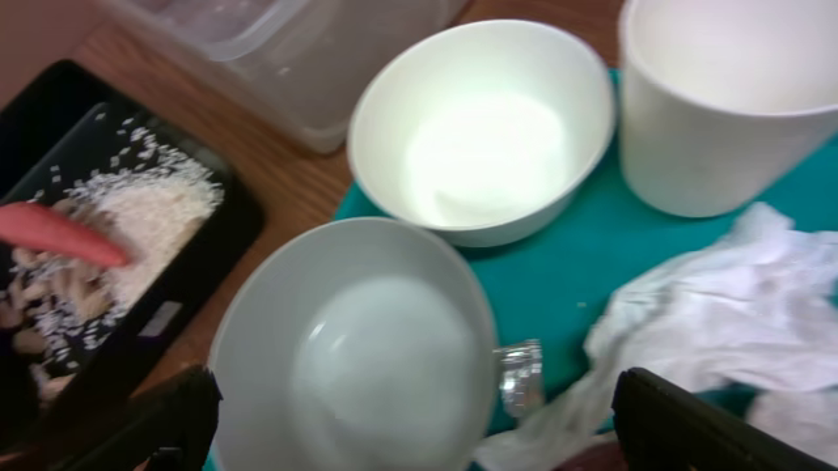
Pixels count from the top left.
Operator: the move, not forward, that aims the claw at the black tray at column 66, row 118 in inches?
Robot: 12.1 left; 0.4 up
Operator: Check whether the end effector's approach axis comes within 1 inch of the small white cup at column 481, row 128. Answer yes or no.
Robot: No
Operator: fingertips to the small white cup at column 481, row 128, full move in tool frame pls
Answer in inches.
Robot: 1.4 right; 1.0 up; 6.8 forward
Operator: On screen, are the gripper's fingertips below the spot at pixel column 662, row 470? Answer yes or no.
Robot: No
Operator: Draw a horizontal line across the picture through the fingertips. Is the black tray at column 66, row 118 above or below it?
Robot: Above
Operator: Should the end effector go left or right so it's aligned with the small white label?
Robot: left
